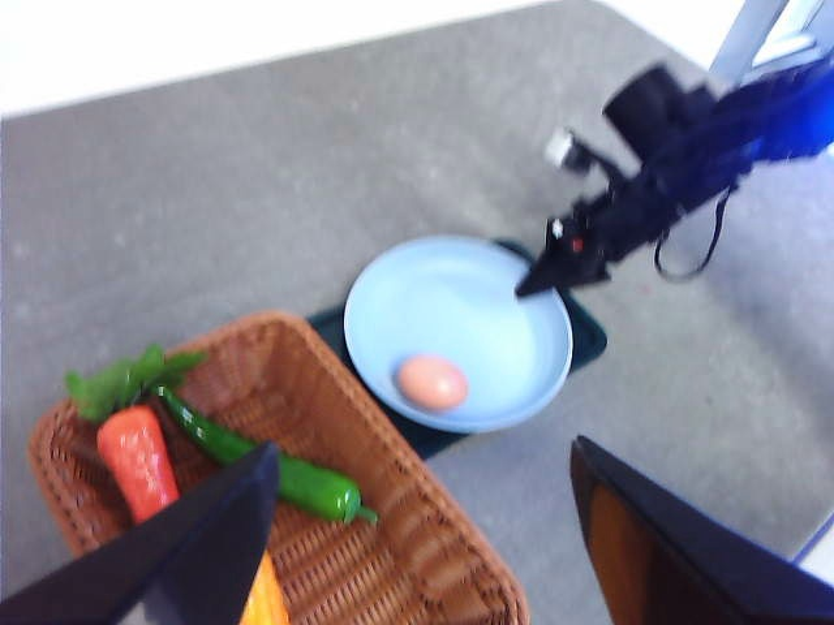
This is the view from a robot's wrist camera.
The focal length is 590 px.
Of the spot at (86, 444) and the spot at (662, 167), the spot at (662, 167) is higher.
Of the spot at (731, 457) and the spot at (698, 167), the spot at (698, 167) is higher.
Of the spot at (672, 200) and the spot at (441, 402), the spot at (672, 200) is higher.
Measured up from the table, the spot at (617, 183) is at 14.3 cm.
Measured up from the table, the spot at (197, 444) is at 3.2 cm.
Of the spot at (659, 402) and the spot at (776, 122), the spot at (659, 402) is lower.
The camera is 44.2 cm above the table.
